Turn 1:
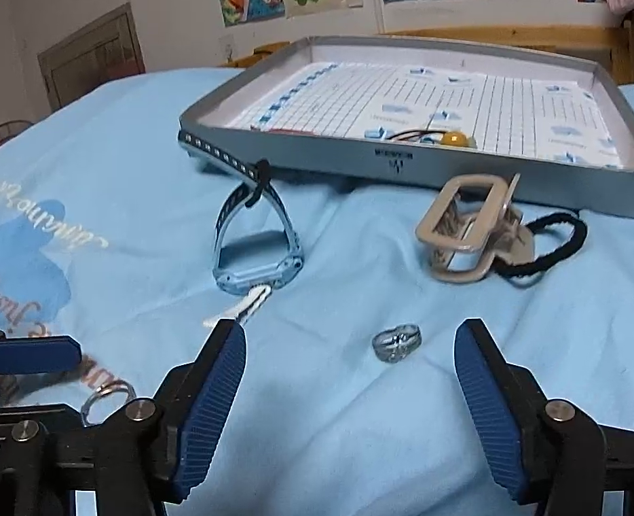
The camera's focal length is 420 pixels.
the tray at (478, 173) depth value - 22.3 cm
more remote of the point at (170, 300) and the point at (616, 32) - the point at (616, 32)
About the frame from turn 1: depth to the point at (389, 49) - 43.0 cm
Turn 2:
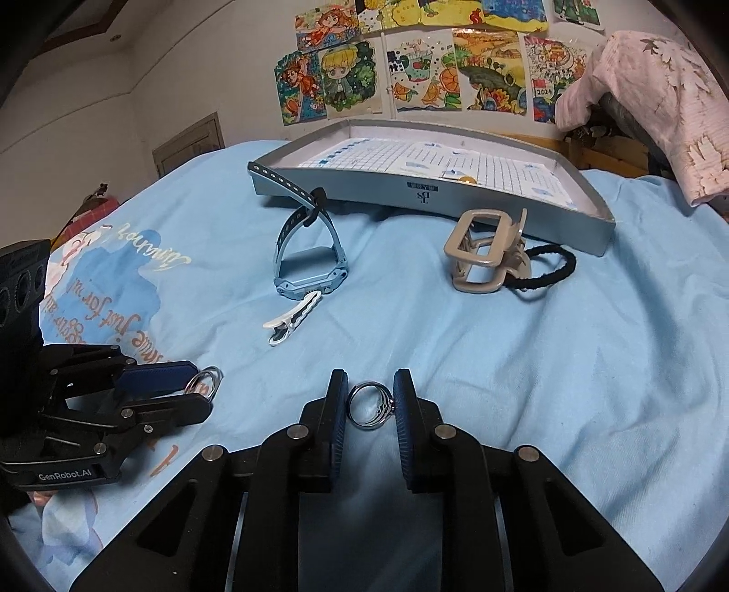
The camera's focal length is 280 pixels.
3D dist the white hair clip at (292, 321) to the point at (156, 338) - 10.7 cm
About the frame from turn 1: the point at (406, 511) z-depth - 10.3 cm
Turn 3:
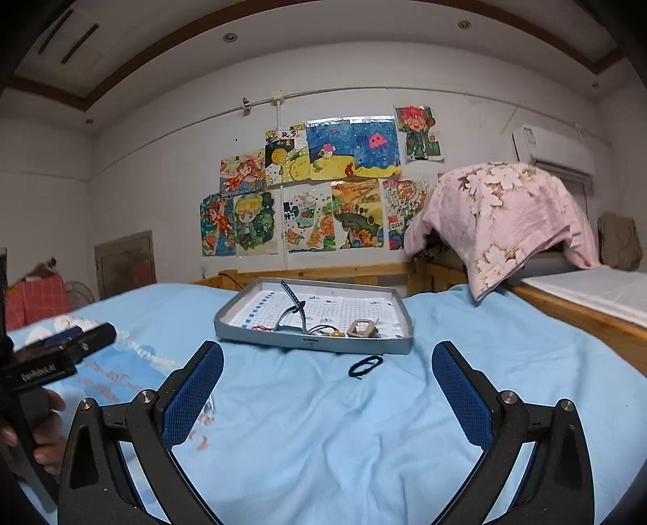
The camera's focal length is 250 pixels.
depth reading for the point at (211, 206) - 136.9 cm
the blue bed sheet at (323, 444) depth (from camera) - 18.8 cm
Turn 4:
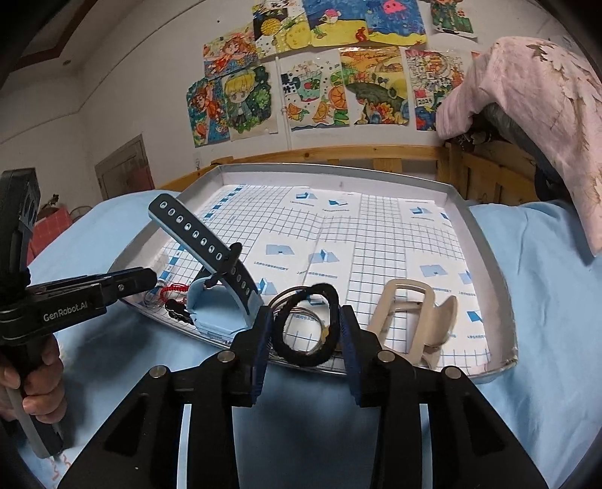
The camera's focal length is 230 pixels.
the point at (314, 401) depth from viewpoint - 12.0 cm
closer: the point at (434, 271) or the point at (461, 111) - the point at (434, 271)
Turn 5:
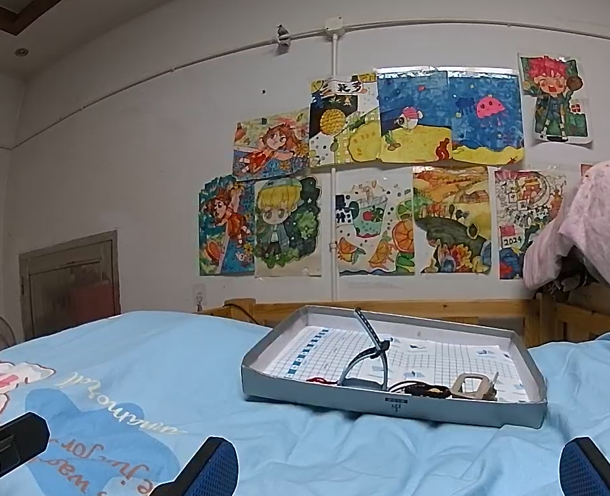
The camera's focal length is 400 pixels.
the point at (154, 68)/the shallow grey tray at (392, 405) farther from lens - the point at (154, 68)
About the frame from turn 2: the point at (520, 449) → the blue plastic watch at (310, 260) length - 18.8 cm
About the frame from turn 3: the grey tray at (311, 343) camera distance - 38.7 cm
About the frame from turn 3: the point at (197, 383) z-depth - 7.7 cm
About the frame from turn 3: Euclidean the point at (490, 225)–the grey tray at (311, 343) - 45.4 cm
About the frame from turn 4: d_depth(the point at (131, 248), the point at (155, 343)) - 4.1 cm
